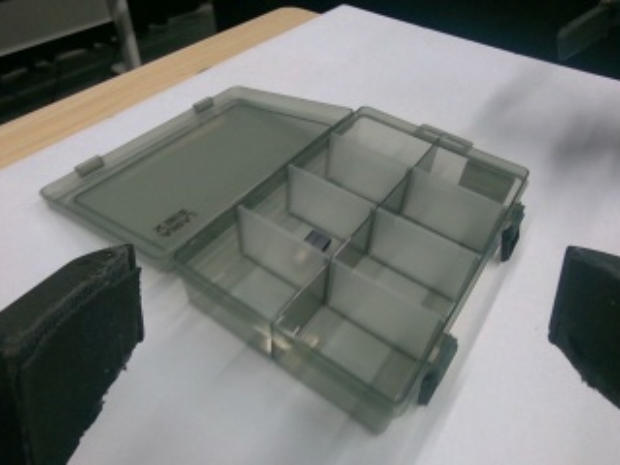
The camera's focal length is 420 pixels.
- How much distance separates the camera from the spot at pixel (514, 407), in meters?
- That's 0.212 meters.
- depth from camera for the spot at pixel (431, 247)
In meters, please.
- About 0.236 meters.
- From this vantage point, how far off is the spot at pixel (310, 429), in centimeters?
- Roughly 19.9 centimeters from the viewpoint.
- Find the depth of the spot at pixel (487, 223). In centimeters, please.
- Around 26.3 centimeters.
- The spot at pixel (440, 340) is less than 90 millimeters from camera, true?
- no
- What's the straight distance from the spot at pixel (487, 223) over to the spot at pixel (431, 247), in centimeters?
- Roughly 5.3 centimeters in a straight line.
